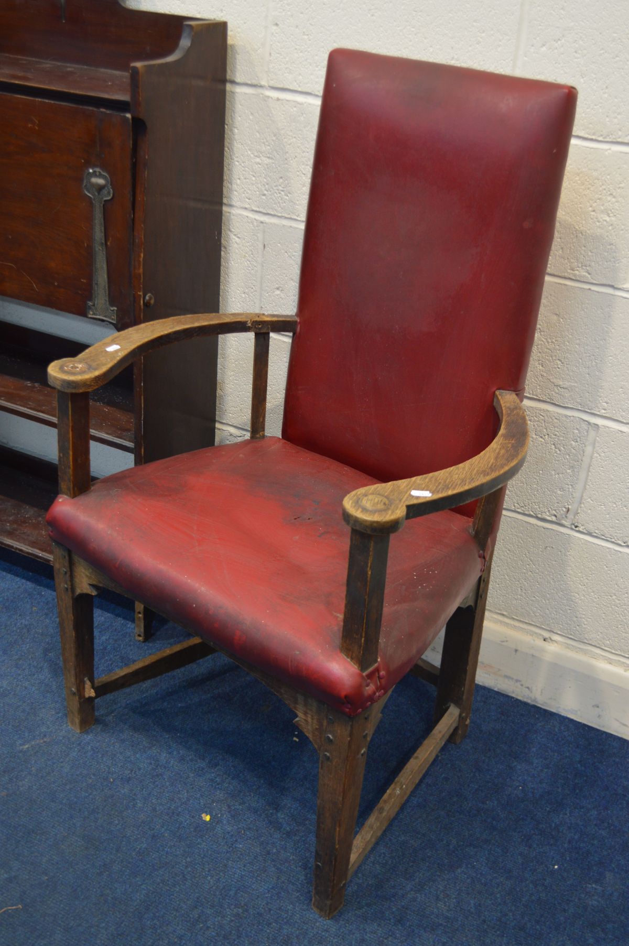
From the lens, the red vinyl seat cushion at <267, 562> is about 209.3cm away.
